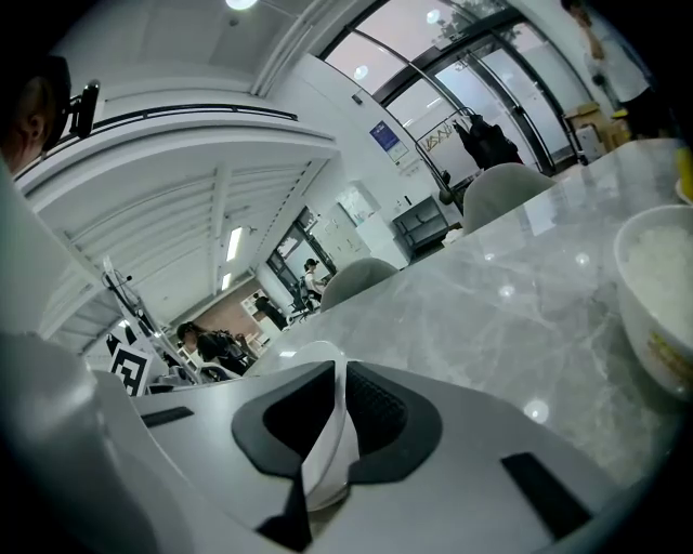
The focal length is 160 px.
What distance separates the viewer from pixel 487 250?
0.18m

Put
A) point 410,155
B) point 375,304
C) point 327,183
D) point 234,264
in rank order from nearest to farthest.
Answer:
point 375,304, point 410,155, point 327,183, point 234,264

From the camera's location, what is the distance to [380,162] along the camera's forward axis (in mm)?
2318

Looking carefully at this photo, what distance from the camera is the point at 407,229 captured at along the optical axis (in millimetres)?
2589

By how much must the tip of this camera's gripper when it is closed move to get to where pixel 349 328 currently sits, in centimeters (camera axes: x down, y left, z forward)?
(2.6, -1.9, 16.5)

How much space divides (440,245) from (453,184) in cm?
99.6

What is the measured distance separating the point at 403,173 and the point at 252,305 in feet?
15.97

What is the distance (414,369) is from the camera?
122 mm

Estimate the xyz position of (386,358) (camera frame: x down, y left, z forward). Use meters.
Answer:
(0.079, -0.045, 0.156)

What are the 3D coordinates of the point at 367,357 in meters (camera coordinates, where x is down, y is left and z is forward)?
(0.087, -0.029, 0.176)

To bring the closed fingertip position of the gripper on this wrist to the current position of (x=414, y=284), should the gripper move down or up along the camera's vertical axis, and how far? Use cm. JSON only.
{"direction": "up", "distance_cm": 5.0}

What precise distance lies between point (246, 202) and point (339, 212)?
1.73m

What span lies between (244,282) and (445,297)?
17.339 ft

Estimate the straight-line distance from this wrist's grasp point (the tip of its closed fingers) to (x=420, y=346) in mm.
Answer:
87

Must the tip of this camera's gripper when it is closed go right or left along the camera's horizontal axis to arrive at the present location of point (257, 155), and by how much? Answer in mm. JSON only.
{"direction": "left", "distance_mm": 985}

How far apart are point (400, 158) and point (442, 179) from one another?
28.75 inches

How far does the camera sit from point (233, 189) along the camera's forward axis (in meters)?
2.05

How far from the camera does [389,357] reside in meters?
0.15

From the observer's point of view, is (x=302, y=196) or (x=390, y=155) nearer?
(x=390, y=155)

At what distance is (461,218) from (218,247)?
169.48 inches

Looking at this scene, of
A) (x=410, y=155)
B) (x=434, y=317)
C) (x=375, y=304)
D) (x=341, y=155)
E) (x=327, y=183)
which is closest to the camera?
(x=434, y=317)

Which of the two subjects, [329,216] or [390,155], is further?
[329,216]

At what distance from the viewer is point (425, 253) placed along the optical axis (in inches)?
94.78

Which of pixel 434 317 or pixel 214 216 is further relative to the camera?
pixel 214 216

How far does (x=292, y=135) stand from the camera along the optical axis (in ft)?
5.76

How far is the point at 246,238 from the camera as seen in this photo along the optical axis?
3.68 metres

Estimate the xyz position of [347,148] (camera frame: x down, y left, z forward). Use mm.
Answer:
(-2370, -92, 2431)
